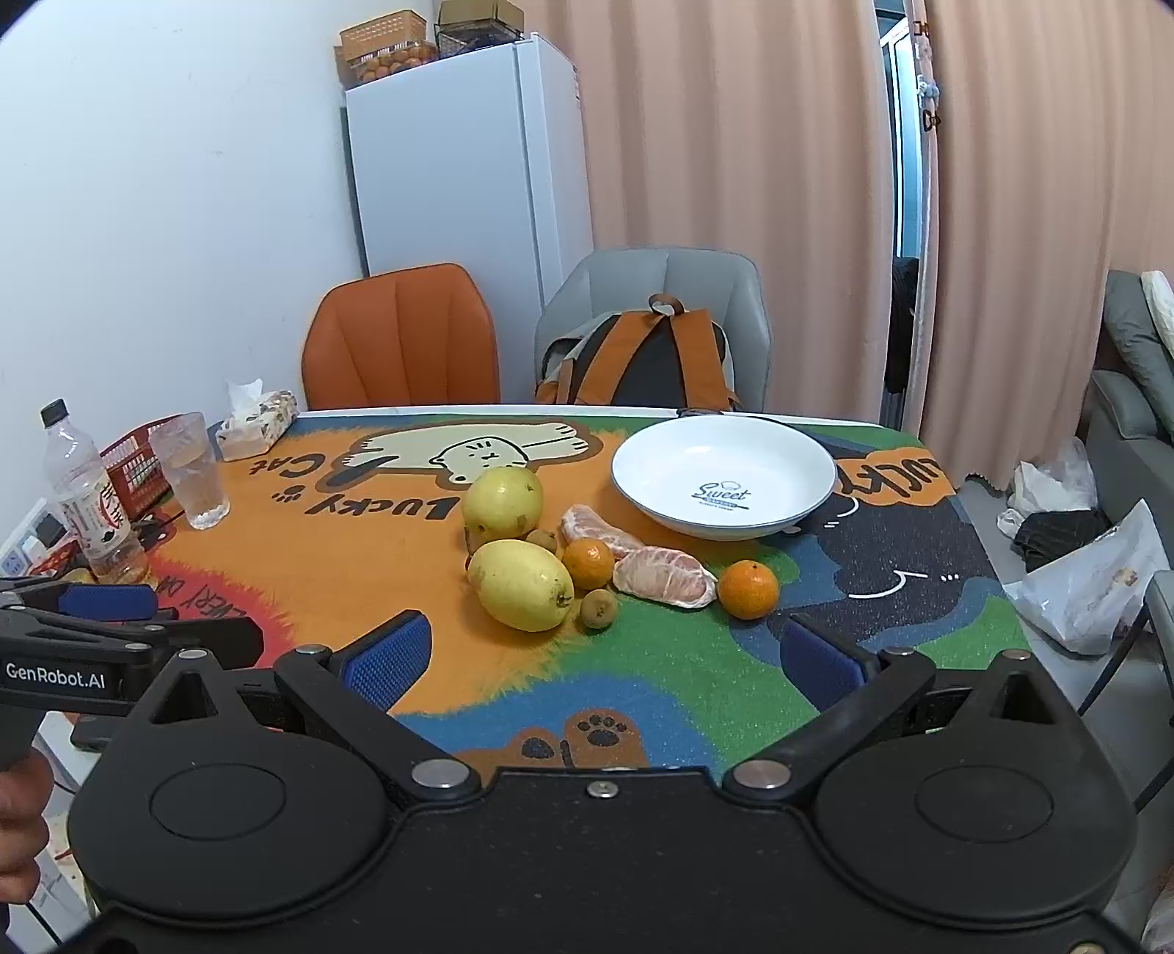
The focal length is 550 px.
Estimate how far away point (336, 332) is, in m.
1.17
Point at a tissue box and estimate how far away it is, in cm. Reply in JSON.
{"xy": [250, 435], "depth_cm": 67.6}
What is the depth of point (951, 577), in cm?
37.8
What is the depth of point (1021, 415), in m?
1.52
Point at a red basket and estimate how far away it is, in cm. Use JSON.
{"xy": [132, 465], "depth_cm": 56.1}
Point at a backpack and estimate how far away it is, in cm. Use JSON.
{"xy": [633, 359], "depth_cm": 93.2}
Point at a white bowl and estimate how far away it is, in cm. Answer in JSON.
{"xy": [706, 475], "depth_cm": 53.6}
